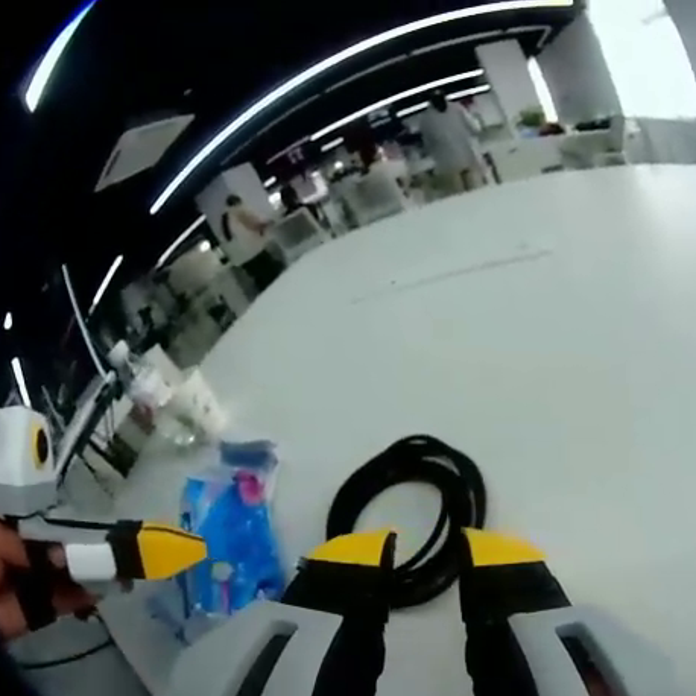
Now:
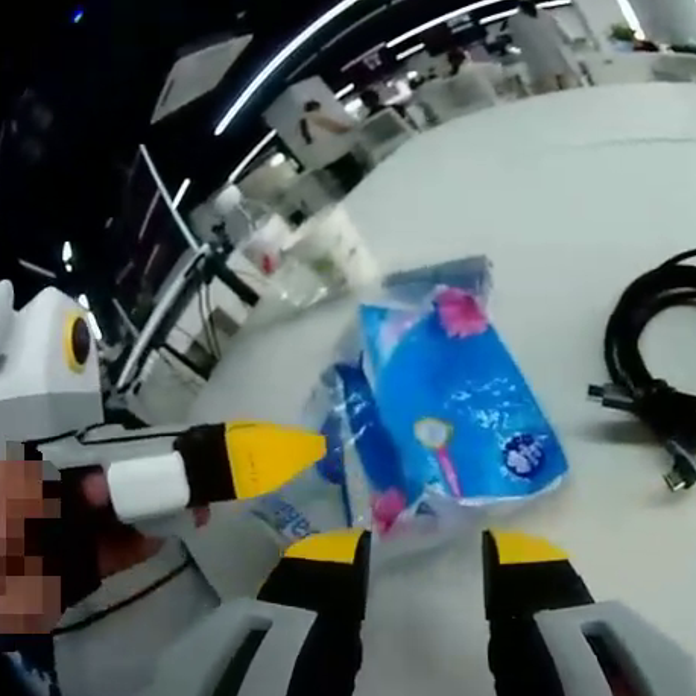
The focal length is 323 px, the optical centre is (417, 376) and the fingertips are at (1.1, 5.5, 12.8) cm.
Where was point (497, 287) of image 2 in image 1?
[284, 461]
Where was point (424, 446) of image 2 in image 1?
[216, 580]
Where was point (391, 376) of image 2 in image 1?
[205, 528]
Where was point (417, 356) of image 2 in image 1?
[221, 516]
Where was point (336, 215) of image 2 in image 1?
[195, 375]
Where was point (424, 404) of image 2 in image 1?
[220, 551]
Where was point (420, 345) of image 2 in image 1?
[223, 509]
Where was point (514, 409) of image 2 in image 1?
[266, 561]
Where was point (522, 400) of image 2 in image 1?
[271, 556]
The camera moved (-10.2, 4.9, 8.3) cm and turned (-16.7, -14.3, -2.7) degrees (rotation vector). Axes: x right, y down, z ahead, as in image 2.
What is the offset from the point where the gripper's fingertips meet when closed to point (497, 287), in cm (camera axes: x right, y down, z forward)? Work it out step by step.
Match in image 1: (284, 461)
Lens distortion: too large to triangulate
Estimated depth ≈ 21.4 cm
Right of the camera ≈ 5.6 cm
Down from the camera ≈ -6.2 cm
Offset = (right, down, depth) − fingertips = (5.6, -6.2, 21.4) − (1.1, 5.5, 12.8) = (4.5, -11.7, 8.6) cm
If I closed now, would that point be between the fingertips? no
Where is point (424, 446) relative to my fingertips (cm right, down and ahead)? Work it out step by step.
Match in image 1: (216, 580)
Lens distortion: too large to triangulate
Estimated depth ≈ 13.9 cm
Right of the camera = (x − centre x) × depth ÷ focal length = (424 − 417) × 13.9 ÷ 323 = 0.3 cm
Down from the camera = (y − centre y) × depth ÷ focal length = (446 − 376) × 13.9 ÷ 323 = 3.0 cm
Offset = (right, down, depth) − fingertips = (0.3, 3.0, 13.9) − (1.1, 5.5, 12.8) = (-0.8, -2.5, 1.1) cm
If I closed now, would that point be between the fingertips? no
